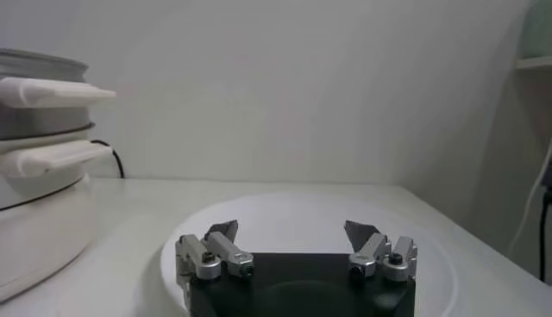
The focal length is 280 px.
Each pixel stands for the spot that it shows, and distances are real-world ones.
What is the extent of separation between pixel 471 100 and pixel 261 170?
48.2cm

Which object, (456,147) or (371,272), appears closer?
(371,272)

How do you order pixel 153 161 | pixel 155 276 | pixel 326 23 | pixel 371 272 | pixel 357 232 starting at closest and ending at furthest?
1. pixel 371 272
2. pixel 357 232
3. pixel 155 276
4. pixel 326 23
5. pixel 153 161

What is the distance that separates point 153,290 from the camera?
28.4 centimetres

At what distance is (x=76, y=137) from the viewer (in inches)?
11.72

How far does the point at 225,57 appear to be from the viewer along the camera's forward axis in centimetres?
58.1

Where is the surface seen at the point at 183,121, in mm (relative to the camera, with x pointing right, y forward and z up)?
(-206, 606, 83)

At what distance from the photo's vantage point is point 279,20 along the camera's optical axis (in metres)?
0.566

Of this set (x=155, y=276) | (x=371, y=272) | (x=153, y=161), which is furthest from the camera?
(x=153, y=161)

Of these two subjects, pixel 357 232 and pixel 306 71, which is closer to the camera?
pixel 357 232

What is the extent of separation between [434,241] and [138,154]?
0.582 m

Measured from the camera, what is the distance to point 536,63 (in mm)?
571

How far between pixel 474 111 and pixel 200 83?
597 mm

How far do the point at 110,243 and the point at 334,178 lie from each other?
44.6cm

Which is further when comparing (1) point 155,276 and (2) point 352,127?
(2) point 352,127

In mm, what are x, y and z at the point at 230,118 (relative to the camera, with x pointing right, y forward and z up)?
(-104, 606, 89)

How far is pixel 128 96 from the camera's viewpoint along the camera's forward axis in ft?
1.951

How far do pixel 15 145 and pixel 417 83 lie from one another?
2.128 feet

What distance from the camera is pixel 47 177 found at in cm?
27.1

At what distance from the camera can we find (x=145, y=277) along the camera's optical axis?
304mm

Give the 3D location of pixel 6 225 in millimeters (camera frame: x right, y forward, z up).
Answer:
(-238, 246, -57)

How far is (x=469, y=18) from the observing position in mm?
572

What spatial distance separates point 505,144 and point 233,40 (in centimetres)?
64.3
